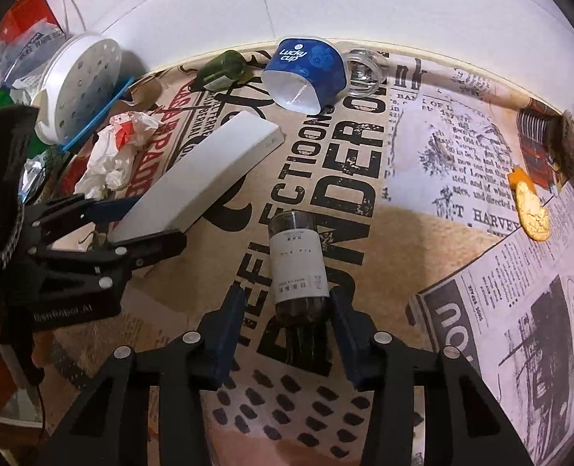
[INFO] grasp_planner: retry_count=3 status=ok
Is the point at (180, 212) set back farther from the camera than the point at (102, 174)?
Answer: no
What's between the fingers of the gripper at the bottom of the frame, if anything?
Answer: A small white-labelled bottle
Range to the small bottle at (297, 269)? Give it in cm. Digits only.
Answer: 10.6
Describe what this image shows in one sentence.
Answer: A black robot gripper is over a small bottle with a white label in a bin lined with printed paper, with a blue cup, a light-coloured bar and other clutter around it and a second black gripper at the left.
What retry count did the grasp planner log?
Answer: 3
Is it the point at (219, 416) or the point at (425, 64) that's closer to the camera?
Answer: point at (219, 416)
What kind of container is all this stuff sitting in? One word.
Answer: Bin
